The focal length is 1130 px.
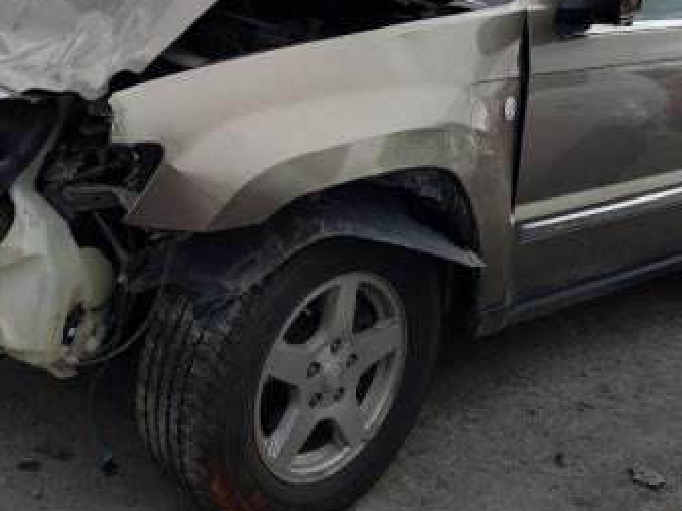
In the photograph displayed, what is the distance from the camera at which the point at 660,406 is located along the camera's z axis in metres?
4.04

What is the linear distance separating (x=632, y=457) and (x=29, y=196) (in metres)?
2.05

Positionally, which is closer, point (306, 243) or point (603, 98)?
point (306, 243)

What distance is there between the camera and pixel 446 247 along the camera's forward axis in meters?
3.03

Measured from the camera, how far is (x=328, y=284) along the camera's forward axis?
9.27 ft

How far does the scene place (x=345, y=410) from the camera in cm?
303

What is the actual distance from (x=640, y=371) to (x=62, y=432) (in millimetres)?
2153

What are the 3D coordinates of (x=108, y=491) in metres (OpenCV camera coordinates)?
(-0.62, 0.63, 3.10)

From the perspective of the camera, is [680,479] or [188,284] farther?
[680,479]

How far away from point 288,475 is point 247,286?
23.0 inches

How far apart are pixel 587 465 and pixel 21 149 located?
195cm

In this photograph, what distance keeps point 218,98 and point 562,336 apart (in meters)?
2.35

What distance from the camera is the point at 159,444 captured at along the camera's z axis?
2783 mm

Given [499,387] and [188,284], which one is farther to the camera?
[499,387]

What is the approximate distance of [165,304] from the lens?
2.74 metres

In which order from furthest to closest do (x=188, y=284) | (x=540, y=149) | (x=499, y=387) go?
1. (x=499, y=387)
2. (x=540, y=149)
3. (x=188, y=284)

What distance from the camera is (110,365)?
371cm

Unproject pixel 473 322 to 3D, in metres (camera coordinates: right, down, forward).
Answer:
(0.39, 0.20, 3.35)

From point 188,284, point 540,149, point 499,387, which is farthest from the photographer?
point 499,387

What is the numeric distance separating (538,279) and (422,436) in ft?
1.99

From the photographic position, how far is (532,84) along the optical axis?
322cm

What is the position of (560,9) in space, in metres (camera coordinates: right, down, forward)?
(0.64, -0.72, 3.25)

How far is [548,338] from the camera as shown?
4459 millimetres
